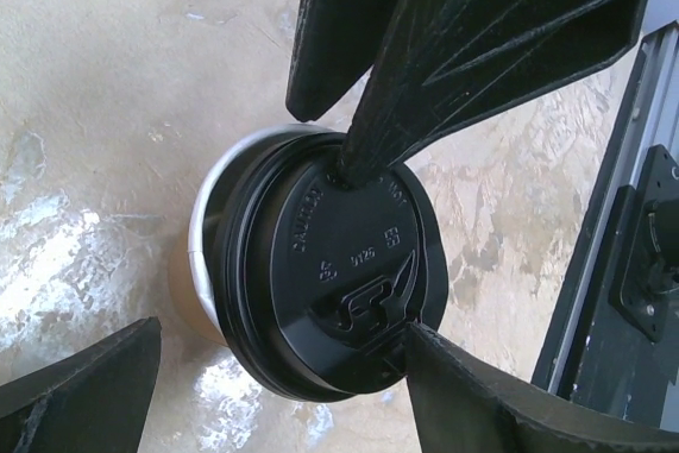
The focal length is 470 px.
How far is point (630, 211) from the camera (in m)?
0.43
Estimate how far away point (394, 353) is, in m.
0.15
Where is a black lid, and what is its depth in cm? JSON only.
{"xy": [326, 266], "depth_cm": 13.8}
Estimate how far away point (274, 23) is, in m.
0.27
